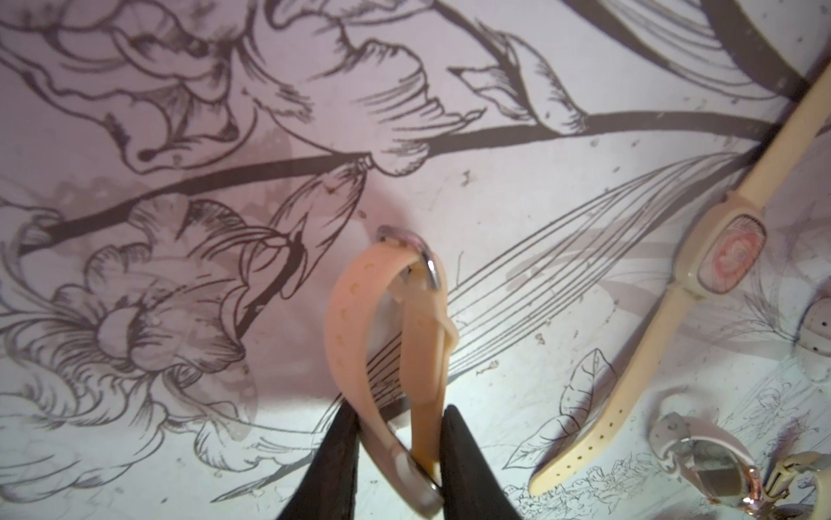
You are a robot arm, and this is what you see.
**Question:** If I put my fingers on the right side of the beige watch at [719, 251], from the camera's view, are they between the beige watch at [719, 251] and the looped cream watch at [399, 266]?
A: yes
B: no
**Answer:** B

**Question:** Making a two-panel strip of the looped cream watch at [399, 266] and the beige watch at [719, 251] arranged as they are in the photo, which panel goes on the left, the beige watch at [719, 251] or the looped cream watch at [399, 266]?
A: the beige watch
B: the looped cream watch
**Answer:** B

